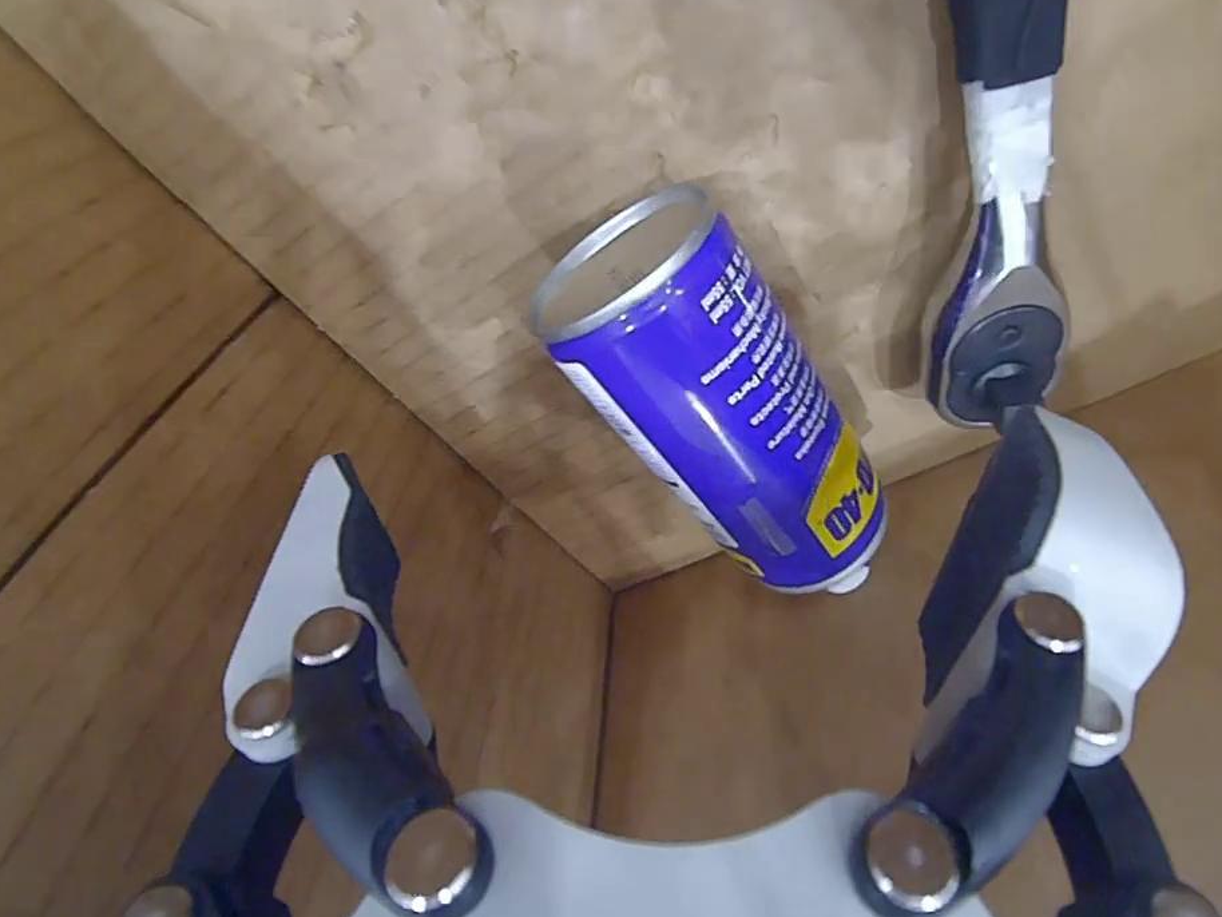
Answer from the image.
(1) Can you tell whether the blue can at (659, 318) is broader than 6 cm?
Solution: No.
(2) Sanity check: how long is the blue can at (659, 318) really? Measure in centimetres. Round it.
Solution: 10 cm.
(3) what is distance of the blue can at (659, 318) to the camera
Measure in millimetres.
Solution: 118 mm.
